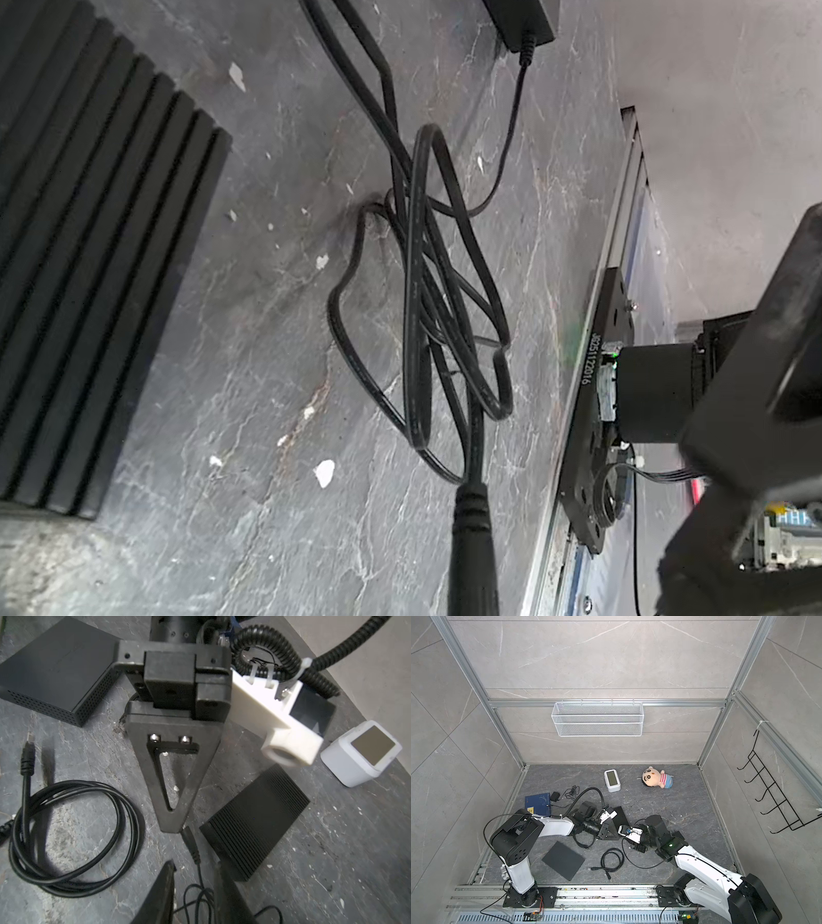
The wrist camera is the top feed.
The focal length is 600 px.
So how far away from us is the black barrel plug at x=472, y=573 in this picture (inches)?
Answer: Around 3.5 in.
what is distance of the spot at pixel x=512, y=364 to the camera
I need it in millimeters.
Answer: Around 281 mm.
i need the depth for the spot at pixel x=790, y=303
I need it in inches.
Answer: Around 4.4 in.
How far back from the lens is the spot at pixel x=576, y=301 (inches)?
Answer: Around 15.0 in.
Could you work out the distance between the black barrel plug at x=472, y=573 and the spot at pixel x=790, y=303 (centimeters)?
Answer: Around 7.9 cm.
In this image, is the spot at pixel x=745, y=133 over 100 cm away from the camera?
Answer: No.
